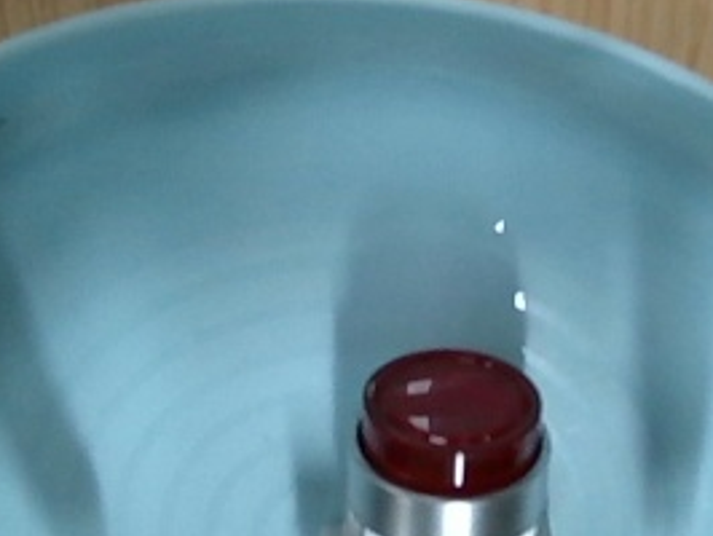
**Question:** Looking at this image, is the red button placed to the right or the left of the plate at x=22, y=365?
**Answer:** Right

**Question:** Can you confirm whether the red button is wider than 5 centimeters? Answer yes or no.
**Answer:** No

